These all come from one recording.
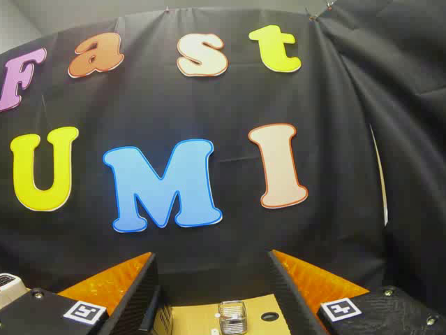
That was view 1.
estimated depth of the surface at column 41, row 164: 22 inches
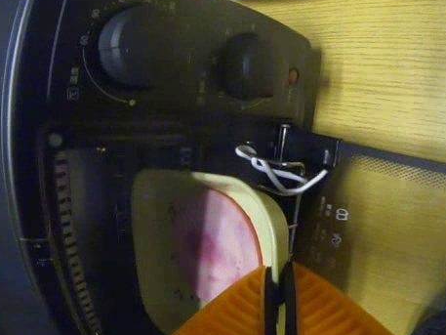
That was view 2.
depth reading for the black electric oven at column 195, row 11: 5 inches
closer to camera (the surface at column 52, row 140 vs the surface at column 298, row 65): The surface at column 52, row 140
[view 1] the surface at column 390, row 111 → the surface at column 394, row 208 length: 14 inches
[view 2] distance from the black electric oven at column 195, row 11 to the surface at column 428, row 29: 6 inches
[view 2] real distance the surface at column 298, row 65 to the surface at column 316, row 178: 4 inches
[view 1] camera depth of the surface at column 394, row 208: 22 inches
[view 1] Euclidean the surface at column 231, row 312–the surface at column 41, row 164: 31 inches
